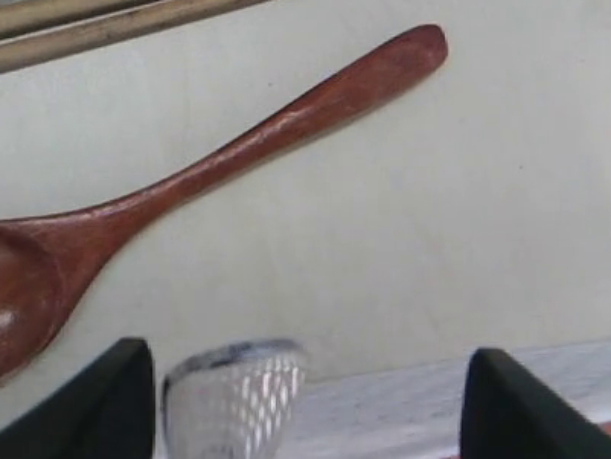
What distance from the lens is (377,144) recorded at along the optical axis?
228 millimetres

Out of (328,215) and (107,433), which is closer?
(107,433)

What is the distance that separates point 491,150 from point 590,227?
0.045m

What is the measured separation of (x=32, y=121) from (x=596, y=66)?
18.1 cm

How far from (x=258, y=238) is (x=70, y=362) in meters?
0.061

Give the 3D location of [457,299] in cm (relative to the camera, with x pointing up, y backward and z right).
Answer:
(-2.2, -23.8, 4.8)

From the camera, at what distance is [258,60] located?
0.215m

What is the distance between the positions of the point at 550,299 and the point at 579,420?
15.9 cm

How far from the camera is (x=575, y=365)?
215mm

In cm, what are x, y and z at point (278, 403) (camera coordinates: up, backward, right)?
(-2.5, -10.9, -0.4)

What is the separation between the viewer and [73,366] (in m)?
0.200

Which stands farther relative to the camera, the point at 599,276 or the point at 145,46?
the point at 599,276

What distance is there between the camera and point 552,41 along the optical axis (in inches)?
9.79

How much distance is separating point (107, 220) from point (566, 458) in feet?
0.461

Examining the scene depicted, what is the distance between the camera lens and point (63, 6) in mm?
196

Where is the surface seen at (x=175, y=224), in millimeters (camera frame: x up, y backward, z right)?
(1, -208, -36)

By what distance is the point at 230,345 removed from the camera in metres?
0.213

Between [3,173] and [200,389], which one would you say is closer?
[200,389]

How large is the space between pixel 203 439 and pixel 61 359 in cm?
10.3

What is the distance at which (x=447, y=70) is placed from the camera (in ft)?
0.774

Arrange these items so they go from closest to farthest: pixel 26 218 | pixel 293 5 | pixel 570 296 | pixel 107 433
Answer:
pixel 107 433 → pixel 26 218 → pixel 293 5 → pixel 570 296

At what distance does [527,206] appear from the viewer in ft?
0.807

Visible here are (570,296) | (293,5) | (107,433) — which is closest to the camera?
(107,433)
